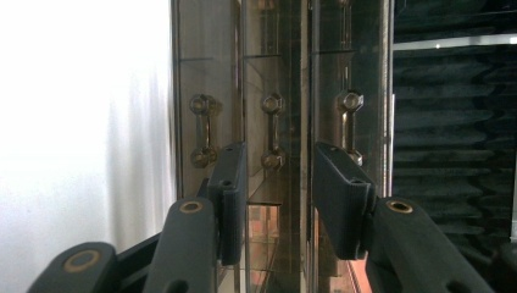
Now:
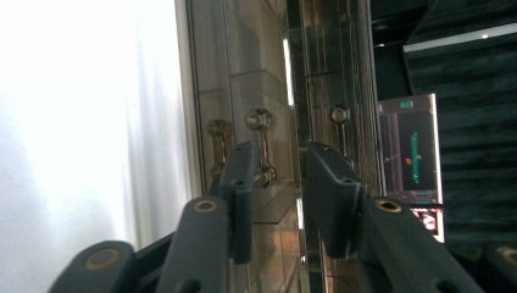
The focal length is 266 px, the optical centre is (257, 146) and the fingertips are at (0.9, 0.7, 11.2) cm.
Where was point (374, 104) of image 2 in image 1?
[388, 92]
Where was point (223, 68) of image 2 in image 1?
[213, 34]
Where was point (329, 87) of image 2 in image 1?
[341, 68]
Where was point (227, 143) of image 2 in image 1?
[212, 124]
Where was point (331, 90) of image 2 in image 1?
[343, 73]
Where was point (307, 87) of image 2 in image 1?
[314, 66]
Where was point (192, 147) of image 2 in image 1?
[169, 125]
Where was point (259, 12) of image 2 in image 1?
out of view
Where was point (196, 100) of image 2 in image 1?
[177, 70]
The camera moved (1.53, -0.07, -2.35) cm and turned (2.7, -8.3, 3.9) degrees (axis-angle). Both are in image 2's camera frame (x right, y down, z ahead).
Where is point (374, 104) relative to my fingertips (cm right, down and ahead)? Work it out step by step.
Match in image 1: (388, 92)
Lens distortion: small
Without the rotation = (388, 92) rotated by (-2.7, 8.3, -3.9) degrees = (434, 90)
Shift in x = 434 - 374 = 60 px
Pixels from centre = 434 - 257 = 177 px
Depth = (focal length · move right - pixels from centre · move ahead) / shift = (266 · 1.53 - 177 · (-2.35)) / 60 = (406.98 - (-415.95)) / 60 = 822.93 / 60 = 13.7 cm
Right of the camera = (x - centre x) · depth / focal length = (374 - 257) · 13.7 / 266 = 6.0 cm
Down from the camera = (y - centre y) · depth / focal length = (104 - 146) · 13.7 / 266 = -2.2 cm
From the fingertips = (right, down, depth) - fingertips = (6.0, -2.2, 13.7) - (0.9, 0.7, 11.2) = (5.1, -2.9, 2.5) cm
Between the fingers? no
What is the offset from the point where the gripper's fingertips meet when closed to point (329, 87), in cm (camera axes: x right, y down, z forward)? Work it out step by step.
Match in image 1: (341, 68)
Lens distortion: small
Without the rotation = (341, 68) rotated by (-2.7, 8.3, -3.9) degrees = (379, 70)
Shift in x = 379 - 329 = 50 px
Pixels from centre = 379 - 257 = 122 px
Depth = (focal length · move right - pixels from centre · move ahead) / shift = (266 · 1.53 - 122 · (-2.35)) / 50 = (406.98 - (-286.7)) / 50 = 693.68 / 50 = 13.9 cm
Right of the camera = (x - centre x) · depth / focal length = (329 - 257) · 13.9 / 266 = 3.8 cm
Down from the camera = (y - centre y) · depth / focal length = (87 - 146) · 13.9 / 266 = -3.1 cm
From the fingertips = (right, down, depth) - fingertips = (3.8, -3.1, 13.9) - (0.9, 0.7, 11.2) = (2.9, -3.8, 2.7) cm
Between the fingers? no
